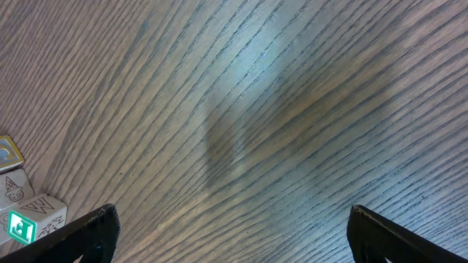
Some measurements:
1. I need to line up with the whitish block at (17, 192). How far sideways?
208 mm to the left
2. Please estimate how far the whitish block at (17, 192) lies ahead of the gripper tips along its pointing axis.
108 mm
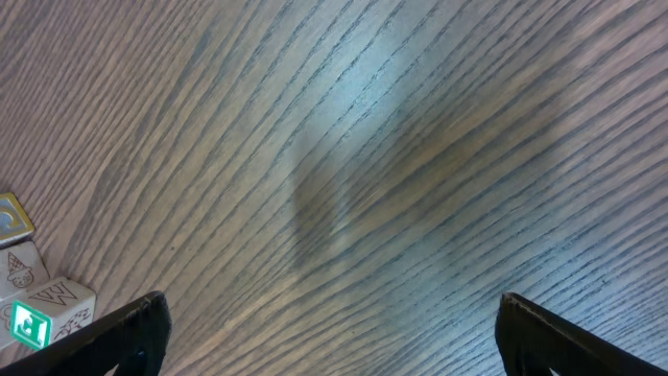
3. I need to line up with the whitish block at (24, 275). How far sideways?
208 mm to the left
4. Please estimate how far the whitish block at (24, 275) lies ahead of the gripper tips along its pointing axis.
108 mm
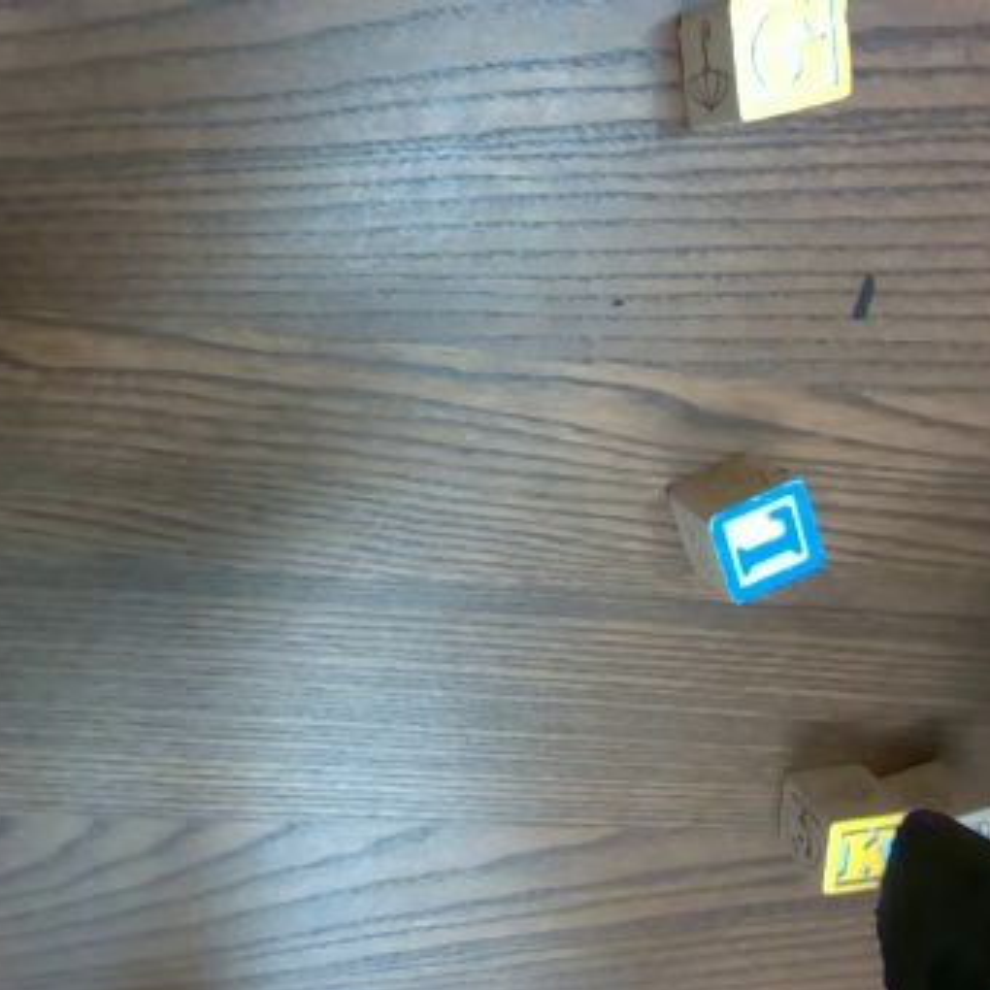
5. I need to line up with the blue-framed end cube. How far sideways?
113 mm to the right
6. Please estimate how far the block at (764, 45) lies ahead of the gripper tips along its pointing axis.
191 mm
